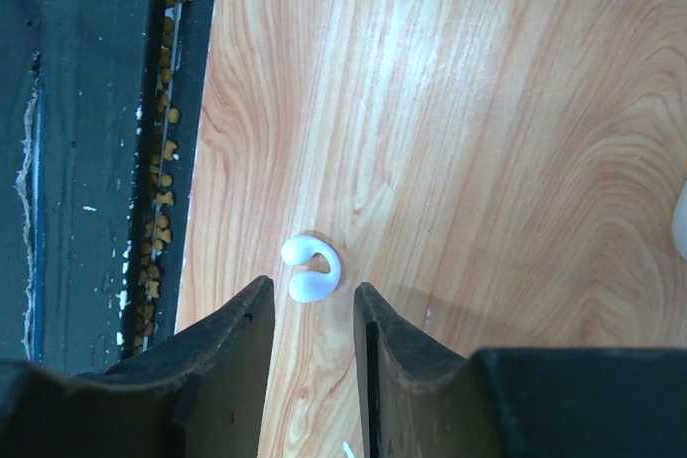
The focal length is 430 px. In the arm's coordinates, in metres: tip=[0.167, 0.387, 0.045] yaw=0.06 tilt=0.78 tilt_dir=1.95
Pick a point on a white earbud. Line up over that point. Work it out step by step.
White earbud: pixel (311, 284)
Where the gripper would land: (339, 270)
Gap right in the image ≈ -0.012 m
Gap up in the image ≈ -0.007 m
Image right, in the arm's axes = (cos(yaw), sin(yaw)) = (cos(0.06), sin(0.06)) = (0.998, 0.060)
Image up, in the arm's axes = (-sin(yaw), cos(yaw)) = (-0.060, 0.998)
Move = gap right · image right + gap up · image up = -0.012 · (0.998, 0.060) + (-0.007) · (-0.060, 0.998) = (-0.012, -0.008) m
Target = tip + move = (0.167, 0.387) + (-0.012, -0.008) = (0.155, 0.379) m
Distance to move = √((-0.012)² + (-0.008)²) = 0.014 m
Lined up already (within 0.02 m)? 0.014 < 0.02, so yes
